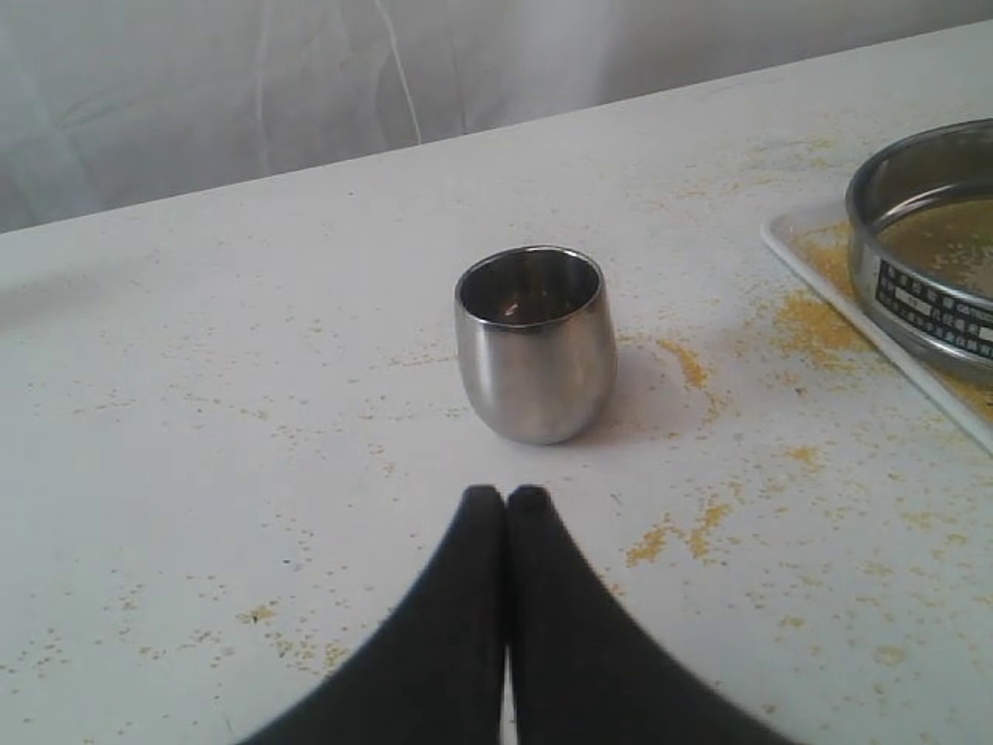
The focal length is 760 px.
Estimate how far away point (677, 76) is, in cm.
75.9
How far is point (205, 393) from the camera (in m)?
0.426
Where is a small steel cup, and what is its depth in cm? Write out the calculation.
Pixel: (546, 294)
Endpoints: (517, 248), (554, 442)
Apparent span = sqrt((554 - 517)^2 + (442 - 248)^2) = 197 px
Physical span: about 9.2 cm
Distance from the camera = focal length * physical span / apparent span = 760 * 9.2 / 197 = 35.5 cm
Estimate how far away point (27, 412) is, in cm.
43.4
